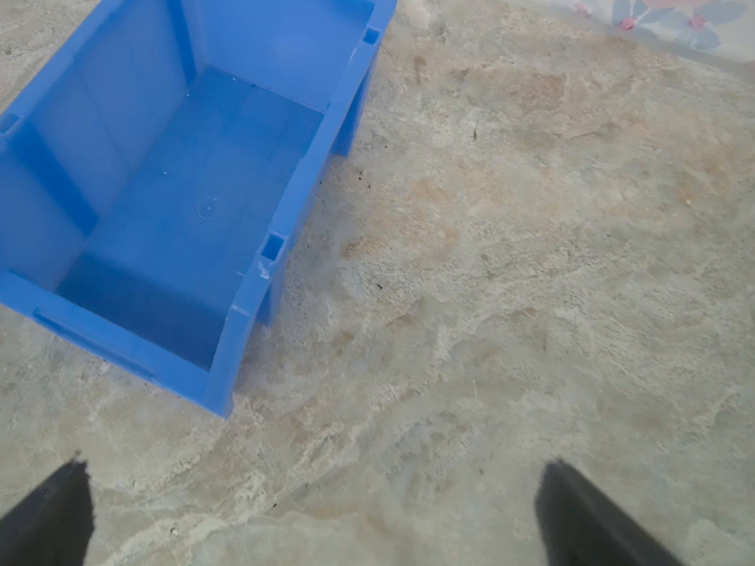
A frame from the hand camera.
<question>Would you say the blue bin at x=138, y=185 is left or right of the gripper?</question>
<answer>left</answer>
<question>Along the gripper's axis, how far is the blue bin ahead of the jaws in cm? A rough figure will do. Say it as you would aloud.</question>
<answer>twenty-five centimetres</answer>
